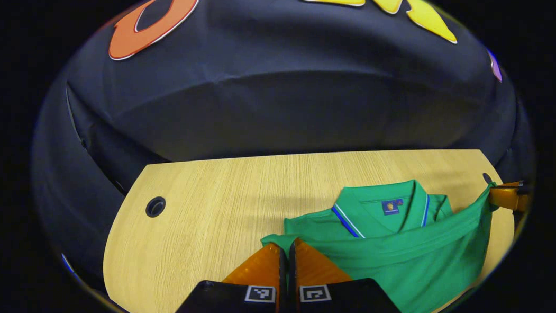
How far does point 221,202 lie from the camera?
10.24 inches

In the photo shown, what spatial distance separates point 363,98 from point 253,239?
0.303 meters

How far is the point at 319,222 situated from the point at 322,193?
0.194 ft

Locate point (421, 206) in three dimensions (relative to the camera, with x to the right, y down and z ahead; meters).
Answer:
(0.223, 0.082, 0.181)

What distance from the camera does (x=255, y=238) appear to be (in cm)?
20.3

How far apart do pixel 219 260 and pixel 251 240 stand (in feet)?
0.189

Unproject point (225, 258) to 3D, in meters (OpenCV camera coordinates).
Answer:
(-0.074, 0.151, 0.180)

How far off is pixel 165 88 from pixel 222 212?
0.883 ft

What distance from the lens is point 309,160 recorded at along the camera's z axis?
31.8 centimetres

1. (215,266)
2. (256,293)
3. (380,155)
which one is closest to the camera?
(256,293)

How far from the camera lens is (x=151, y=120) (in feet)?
0.914

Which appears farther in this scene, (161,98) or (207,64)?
(161,98)

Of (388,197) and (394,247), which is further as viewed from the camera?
(388,197)

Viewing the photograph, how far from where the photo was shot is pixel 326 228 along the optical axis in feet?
0.654

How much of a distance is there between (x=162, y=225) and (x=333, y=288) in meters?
0.295

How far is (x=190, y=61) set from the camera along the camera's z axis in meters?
0.208

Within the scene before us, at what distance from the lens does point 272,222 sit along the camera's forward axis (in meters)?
0.221

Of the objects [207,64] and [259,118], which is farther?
[259,118]

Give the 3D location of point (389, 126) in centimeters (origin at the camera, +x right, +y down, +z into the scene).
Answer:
(21.7, -7.4, 27.9)

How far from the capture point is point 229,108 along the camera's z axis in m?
0.278

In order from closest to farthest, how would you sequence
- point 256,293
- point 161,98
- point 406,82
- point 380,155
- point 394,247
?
point 256,293, point 394,247, point 406,82, point 161,98, point 380,155

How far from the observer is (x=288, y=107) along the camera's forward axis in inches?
10.84

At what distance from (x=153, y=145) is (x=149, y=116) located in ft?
0.318
